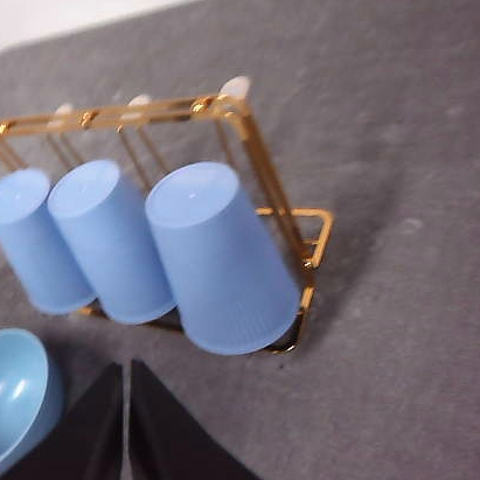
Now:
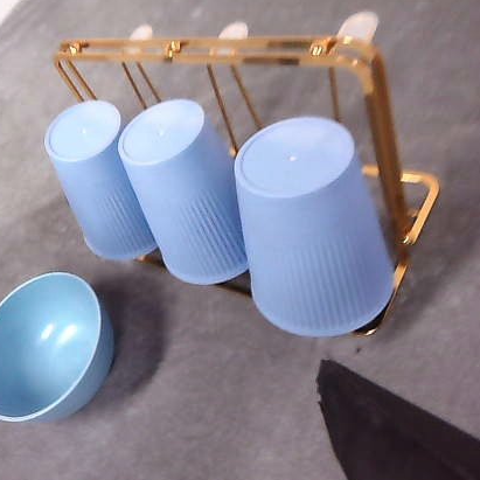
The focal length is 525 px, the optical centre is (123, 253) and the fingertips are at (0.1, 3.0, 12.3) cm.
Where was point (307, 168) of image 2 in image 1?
[204, 201]
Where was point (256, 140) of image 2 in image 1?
[162, 185]
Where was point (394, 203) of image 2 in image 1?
[291, 234]
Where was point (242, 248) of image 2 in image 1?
[168, 285]
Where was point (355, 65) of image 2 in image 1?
[229, 116]
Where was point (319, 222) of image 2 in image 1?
[219, 245]
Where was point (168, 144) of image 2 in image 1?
[90, 196]
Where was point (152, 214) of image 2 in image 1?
[84, 261]
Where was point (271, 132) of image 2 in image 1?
[174, 177]
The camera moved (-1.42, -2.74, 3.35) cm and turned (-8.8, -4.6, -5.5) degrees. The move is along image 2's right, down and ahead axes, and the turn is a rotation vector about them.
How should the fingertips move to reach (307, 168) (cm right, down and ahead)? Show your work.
In image 1: (204, 201)
Lens distortion: small
With the camera's turn undone = (204, 201) rotated by (8.8, 4.6, 5.5) degrees = (259, 127)
Shift in x = 259 - 307 = -48 px
Pixels from centre = 259 - 123 = 136 px
Depth = (focal length · move right - pixels from centre · move ahead) / shift = (525 · (-1.42) - 136 · 3.35) / (-48) = (-745.5 - 455.6) / (-48) = -1201.1 / (-48) = 25.0 cm
Right of the camera = (x - centre x) · depth / focal length = (307 - 123) · 25.0 / 525 = 8.8 cm
Down from the camera = (y - centre y) · depth / focal length = (168 - 253) · 25.0 / 525 = -4.0 cm
From the fingertips = (right, down, depth) - fingertips = (8.8, -4.0, 25.0) - (0.1, 3.0, 12.3) = (8.7, -7.0, 12.7) cm
Is that point where the fingertips would close? no
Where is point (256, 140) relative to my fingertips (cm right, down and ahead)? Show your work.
In image 1: (162, 185)
Lens distortion: small
With the camera's turn undone = (162, 185) rotated by (8.8, 4.6, 5.5) degrees = (217, 106)
Shift in x = 217 - 256 = -39 px
Pixels from centre = 217 - 123 = 94 px
Depth = (focal length · move right - pixels from centre · move ahead) / shift = (525 · (-1.42) - 94 · 3.35) / (-39) = (-745.5 - 314.9) / (-39) = -1060.4 / (-39) = 27.2 cm
Right of the camera = (x - centre x) · depth / focal length = (256 - 123) · 27.2 / 525 = 6.9 cm
Down from the camera = (y - centre y) · depth / focal length = (140 - 253) · 27.2 / 525 = -5.9 cm
From the fingertips = (right, down, depth) - fingertips = (6.9, -5.9, 27.2) - (0.1, 3.0, 12.3) = (6.8, -8.9, 14.9) cm
Is that point where the fingertips would close? no
